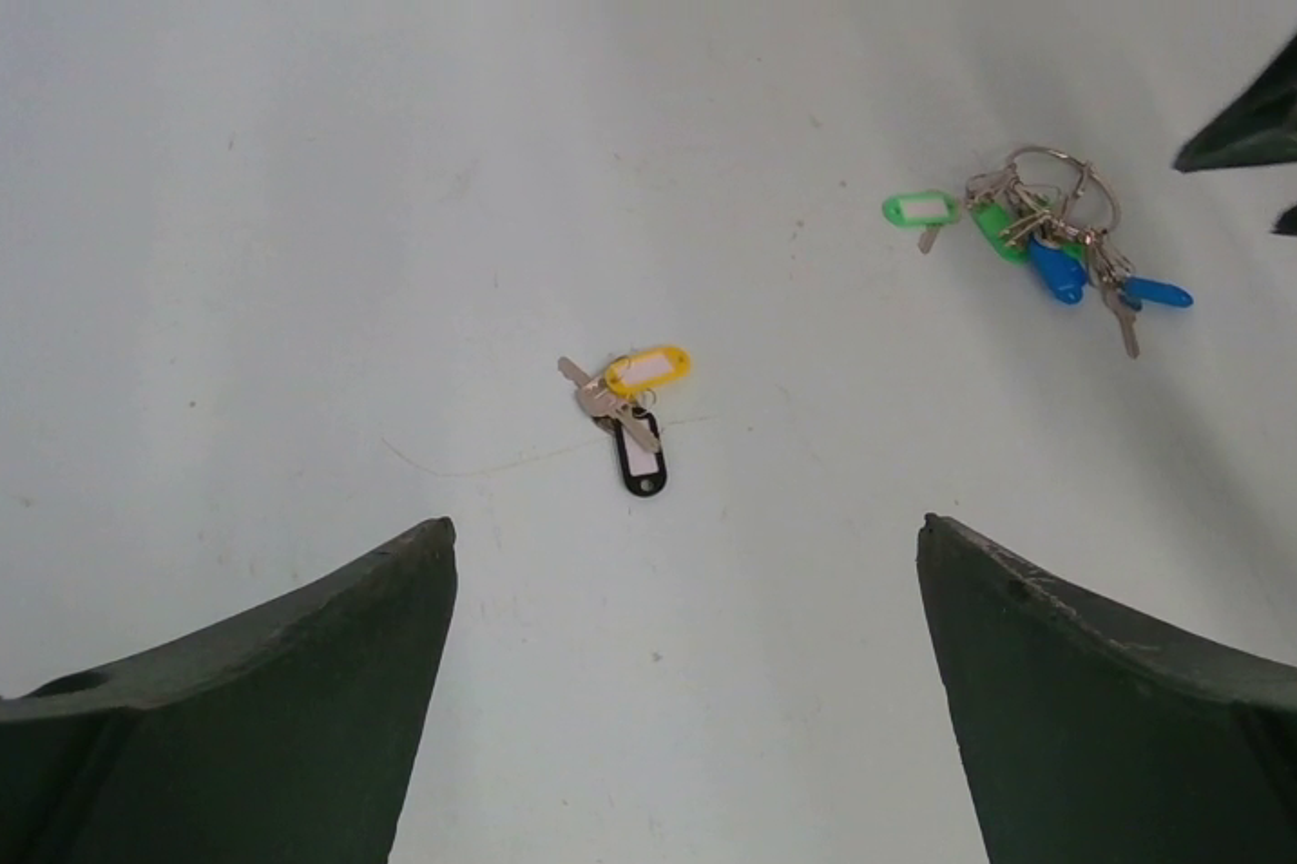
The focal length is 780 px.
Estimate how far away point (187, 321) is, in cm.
39.2
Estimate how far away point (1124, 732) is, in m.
0.08
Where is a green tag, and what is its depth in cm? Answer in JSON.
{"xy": [917, 209], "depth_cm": 49.4}
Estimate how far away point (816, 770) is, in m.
0.35
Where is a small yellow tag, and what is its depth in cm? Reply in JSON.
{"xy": [640, 372], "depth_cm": 41.3}
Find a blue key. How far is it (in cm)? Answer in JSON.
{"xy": [1060, 270], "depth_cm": 47.6}
